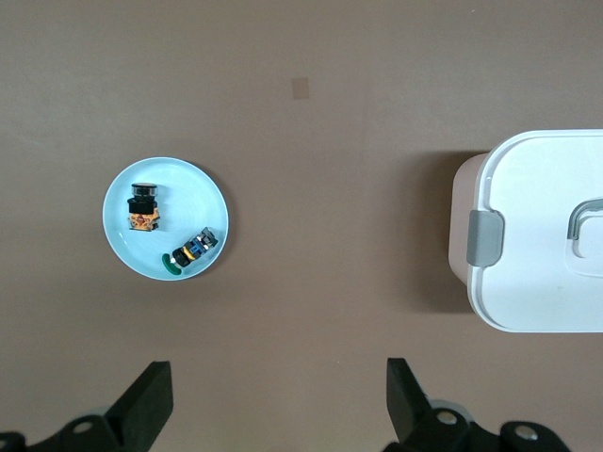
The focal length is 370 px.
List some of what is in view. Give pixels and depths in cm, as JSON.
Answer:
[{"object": "orange switch", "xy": [143, 209], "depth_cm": 52.1}, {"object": "blue plate", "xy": [177, 218], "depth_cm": 55.0}]

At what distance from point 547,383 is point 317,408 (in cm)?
39.0

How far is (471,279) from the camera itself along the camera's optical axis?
42.7 cm

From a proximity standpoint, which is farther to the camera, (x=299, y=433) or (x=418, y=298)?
(x=299, y=433)

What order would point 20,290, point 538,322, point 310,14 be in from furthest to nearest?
point 20,290 → point 310,14 → point 538,322

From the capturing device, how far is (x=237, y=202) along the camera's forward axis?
550 mm

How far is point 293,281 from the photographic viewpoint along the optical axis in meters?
0.57

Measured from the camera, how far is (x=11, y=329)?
578mm

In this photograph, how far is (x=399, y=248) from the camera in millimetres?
565

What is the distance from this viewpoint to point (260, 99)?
52.5 cm

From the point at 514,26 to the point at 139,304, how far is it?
693mm

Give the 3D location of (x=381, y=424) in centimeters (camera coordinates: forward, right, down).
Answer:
(61.7, 13.0, 33.0)

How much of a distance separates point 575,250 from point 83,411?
760 millimetres

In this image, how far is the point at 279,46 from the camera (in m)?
0.51

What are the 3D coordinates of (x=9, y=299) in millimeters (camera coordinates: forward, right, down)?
(570, -464, 110)

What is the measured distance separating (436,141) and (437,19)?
16.9 centimetres

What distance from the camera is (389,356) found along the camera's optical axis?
0.60 metres

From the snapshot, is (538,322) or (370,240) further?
(370,240)
